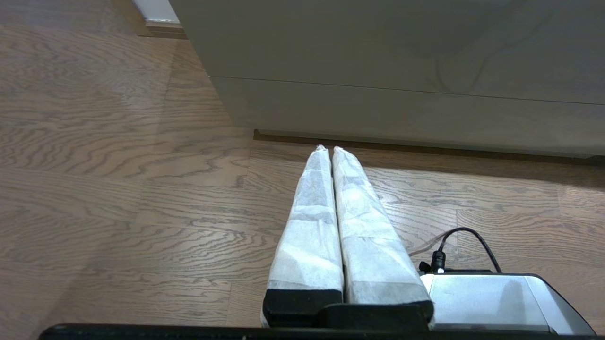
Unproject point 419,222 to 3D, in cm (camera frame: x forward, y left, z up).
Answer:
(88.4, -33.5, -13.7)

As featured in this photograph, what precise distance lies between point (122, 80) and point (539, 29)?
1.148 m

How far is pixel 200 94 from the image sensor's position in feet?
3.376

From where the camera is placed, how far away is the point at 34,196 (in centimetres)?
93.4

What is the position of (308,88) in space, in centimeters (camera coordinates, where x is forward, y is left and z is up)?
(64.6, -1.1, 18.2)

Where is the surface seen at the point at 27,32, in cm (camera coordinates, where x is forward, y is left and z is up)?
(111.4, 100.3, 51.7)

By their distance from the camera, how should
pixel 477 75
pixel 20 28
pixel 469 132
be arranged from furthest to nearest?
1. pixel 20 28
2. pixel 469 132
3. pixel 477 75

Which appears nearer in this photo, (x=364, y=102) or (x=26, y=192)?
(x=364, y=102)

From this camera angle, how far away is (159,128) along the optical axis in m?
0.995

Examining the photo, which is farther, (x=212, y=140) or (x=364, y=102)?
(x=212, y=140)

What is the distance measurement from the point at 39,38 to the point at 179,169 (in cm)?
76.0

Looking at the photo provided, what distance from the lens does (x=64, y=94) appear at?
1.038 m

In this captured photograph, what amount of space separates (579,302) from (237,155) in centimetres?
102.4

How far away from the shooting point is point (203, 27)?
0.500m

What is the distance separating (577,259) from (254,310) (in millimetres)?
898

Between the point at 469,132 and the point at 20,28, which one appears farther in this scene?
the point at 20,28

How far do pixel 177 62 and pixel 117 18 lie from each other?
31.6cm

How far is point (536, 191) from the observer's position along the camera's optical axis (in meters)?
0.900

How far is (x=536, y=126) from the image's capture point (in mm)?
710

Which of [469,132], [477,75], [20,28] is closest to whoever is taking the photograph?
[477,75]

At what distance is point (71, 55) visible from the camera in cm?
108.3

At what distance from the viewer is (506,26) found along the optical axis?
1.449ft

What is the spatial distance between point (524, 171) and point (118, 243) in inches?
48.16
